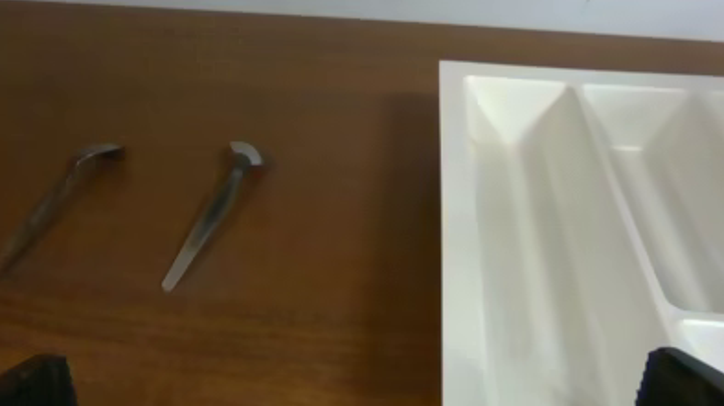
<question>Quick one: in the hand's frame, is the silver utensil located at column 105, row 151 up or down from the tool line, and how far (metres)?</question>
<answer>0.099 down</answer>
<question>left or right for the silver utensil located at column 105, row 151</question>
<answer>left</answer>
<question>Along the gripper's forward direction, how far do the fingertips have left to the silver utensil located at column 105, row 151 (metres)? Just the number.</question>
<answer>0.311</answer>
